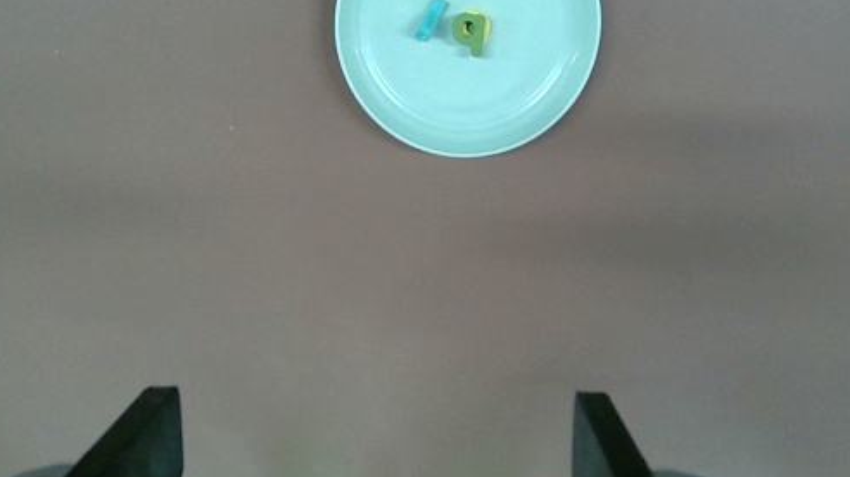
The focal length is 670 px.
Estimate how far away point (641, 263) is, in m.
0.585
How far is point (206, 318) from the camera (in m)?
0.600
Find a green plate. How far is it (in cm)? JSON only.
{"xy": [520, 83], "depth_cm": 53.1}
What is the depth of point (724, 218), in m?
0.573
